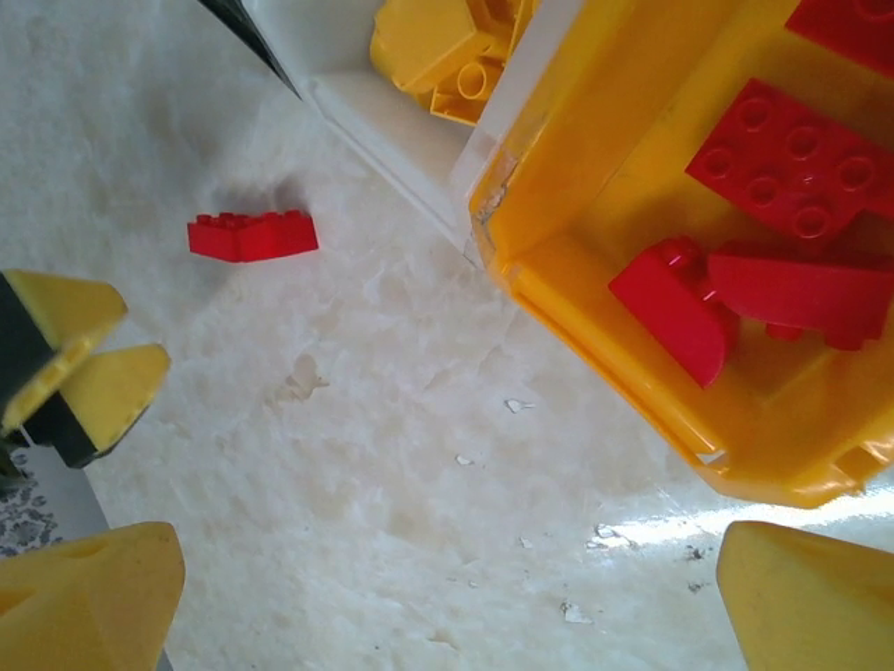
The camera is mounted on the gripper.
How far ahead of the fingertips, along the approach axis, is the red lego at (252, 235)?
Approximately 237 mm
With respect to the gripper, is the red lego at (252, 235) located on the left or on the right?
Left
